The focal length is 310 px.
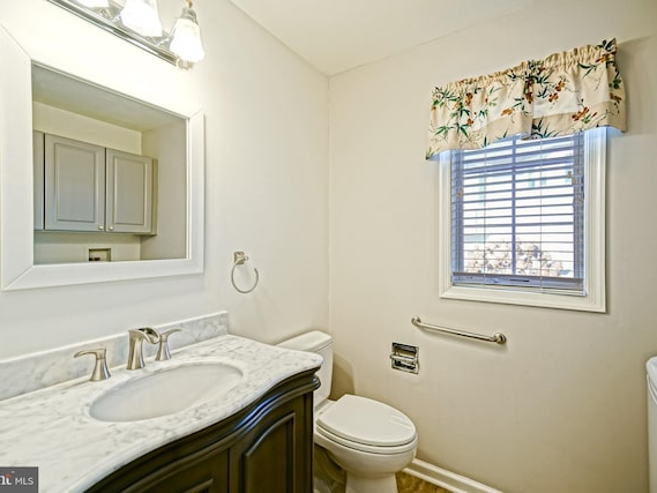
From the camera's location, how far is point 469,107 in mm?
1564

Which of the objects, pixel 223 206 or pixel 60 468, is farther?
pixel 223 206

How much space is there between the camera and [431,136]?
1.65 m

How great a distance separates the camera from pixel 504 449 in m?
1.54

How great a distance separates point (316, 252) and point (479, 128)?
3.69ft

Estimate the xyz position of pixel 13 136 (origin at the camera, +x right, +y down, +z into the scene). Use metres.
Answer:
(-0.84, -0.29, 0.83)

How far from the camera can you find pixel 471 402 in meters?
1.62

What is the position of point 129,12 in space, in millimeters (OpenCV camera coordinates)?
(-636, -750, 997)

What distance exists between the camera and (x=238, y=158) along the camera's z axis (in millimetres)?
1471

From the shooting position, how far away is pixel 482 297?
1.59 meters

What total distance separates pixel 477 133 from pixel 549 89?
32 centimetres

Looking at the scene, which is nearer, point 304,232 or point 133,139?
point 133,139

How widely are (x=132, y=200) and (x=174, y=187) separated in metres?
0.16

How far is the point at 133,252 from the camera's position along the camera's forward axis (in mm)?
1104

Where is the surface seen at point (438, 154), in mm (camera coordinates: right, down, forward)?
(583, -492, 1666)

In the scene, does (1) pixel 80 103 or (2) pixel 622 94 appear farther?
(2) pixel 622 94

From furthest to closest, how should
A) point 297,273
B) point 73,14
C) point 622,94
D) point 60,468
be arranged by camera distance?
1. point 297,273
2. point 622,94
3. point 73,14
4. point 60,468

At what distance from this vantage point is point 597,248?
1.33 meters

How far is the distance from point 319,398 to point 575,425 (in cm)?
118

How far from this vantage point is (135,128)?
111 cm

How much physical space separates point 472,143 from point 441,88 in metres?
0.37

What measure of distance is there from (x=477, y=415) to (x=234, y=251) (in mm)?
1476

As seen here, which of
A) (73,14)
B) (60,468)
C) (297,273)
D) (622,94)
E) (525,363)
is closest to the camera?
(60,468)
